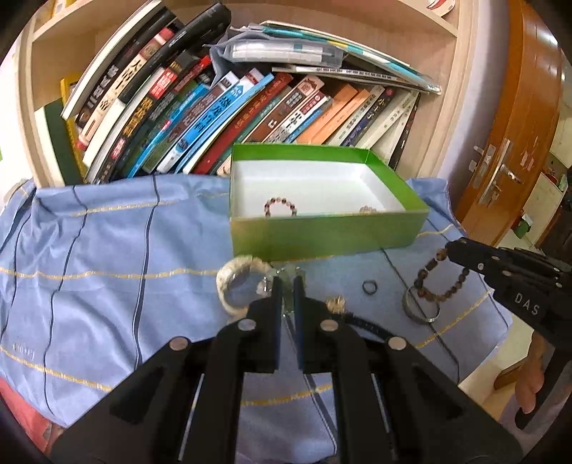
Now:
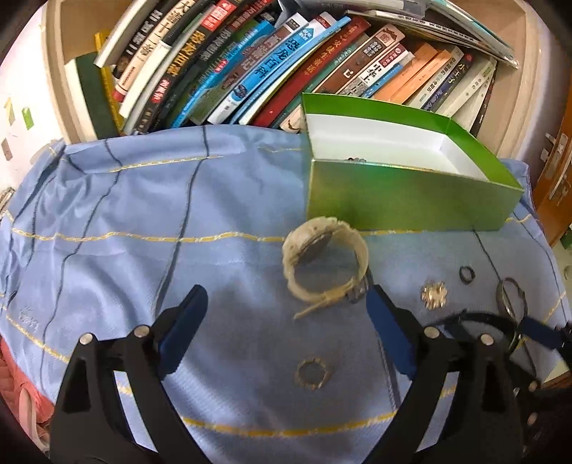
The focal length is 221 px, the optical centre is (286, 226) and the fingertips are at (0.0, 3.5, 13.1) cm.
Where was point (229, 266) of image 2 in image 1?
[181, 294]
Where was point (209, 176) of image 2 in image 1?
[160, 221]
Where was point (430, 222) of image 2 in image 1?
[340, 248]
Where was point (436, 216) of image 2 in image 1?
[345, 243]
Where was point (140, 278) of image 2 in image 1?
[119, 307]
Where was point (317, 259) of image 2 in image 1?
[243, 284]
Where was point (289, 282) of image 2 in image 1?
[222, 302]
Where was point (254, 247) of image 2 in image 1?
[198, 279]
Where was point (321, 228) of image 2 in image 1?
[239, 265]
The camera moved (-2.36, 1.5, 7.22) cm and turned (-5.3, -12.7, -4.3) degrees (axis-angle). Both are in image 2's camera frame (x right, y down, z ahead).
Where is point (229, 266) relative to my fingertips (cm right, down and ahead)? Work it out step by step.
Same point in image 1: (181, 294)
Lens distortion: too large to triangulate
Depth by eye ≈ 17.1 cm
Right of the camera = (x - centre x) · depth / focal length = (229 - 286) · 17.1 / 221 = -4.4 cm
Down from the camera = (y - centre y) · depth / focal length = (266 - 226) · 17.1 / 221 = 3.1 cm
Offset = (right, down, depth) - fingertips = (-4.4, 3.1, 17.1) - (0.0, 3.5, 13.1) = (-4.4, -0.4, 4.0) cm
Between the fingers? no
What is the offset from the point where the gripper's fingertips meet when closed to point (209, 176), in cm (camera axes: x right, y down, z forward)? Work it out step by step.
Same point in image 1: (160, 221)
Lens distortion: too large to triangulate
Depth by eye ≈ 24.8 cm
Right of the camera ≈ -9.2 cm
Down from the camera ≈ -6.1 cm
Offset = (right, down, depth) - fingertips = (-9.2, -6.1, 24.8) - (0.0, 3.5, 13.1) = (-9.2, -9.6, 11.7) cm
Between the fingers? no
